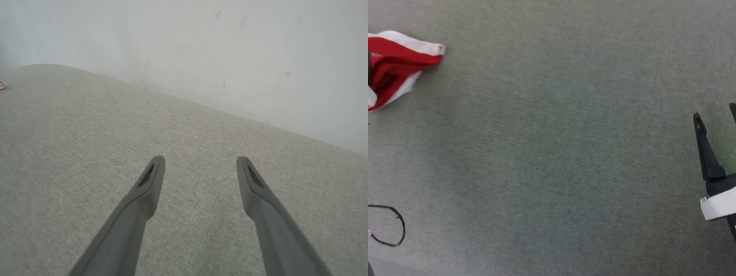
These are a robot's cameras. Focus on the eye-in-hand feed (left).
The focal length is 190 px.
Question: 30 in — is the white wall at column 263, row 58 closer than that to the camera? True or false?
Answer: True.

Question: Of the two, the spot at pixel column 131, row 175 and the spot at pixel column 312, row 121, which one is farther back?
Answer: The spot at pixel column 312, row 121.

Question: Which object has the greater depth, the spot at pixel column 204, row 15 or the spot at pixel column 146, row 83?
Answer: The spot at pixel column 146, row 83.

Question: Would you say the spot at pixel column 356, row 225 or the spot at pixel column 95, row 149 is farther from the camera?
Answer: The spot at pixel column 95, row 149.

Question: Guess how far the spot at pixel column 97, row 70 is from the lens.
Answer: 26.6 in.

